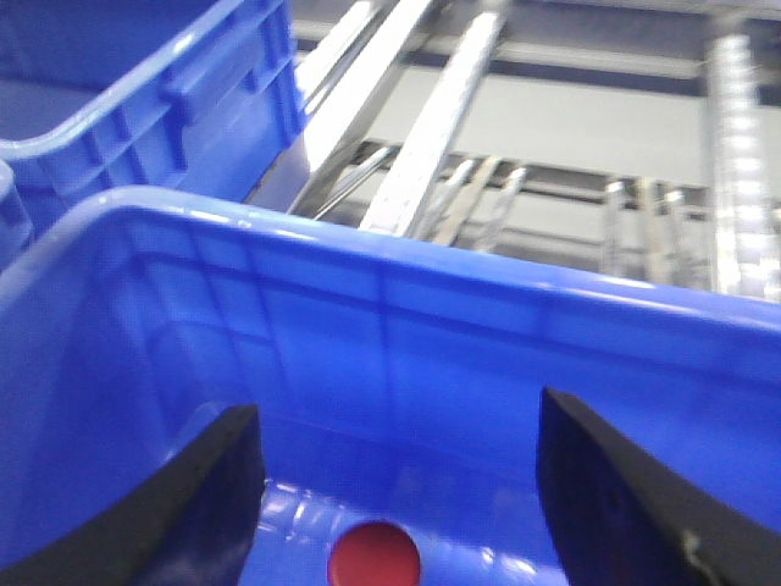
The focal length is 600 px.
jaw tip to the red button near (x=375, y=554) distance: 14.5 cm
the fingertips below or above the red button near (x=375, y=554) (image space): above
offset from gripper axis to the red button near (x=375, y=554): left 0.8 cm, down 11.6 cm
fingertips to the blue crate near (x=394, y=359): 16.7 cm
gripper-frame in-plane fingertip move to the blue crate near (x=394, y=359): right 0.1 cm, down 6.4 cm
